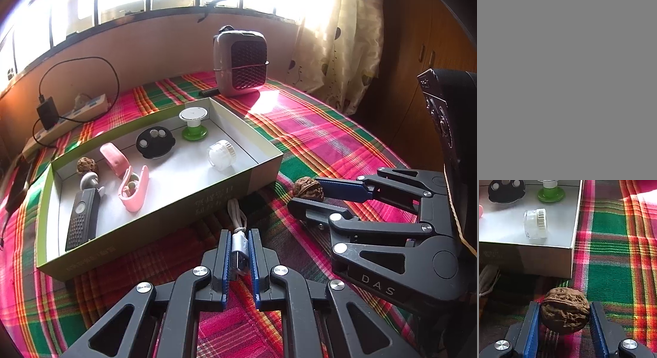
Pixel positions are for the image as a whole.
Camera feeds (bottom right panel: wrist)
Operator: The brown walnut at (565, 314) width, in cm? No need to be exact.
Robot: About 3 cm, judging by the image.
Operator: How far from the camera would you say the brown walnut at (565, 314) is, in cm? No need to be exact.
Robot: 11 cm, roughly.
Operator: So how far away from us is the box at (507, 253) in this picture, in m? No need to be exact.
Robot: It's about 0.14 m away.
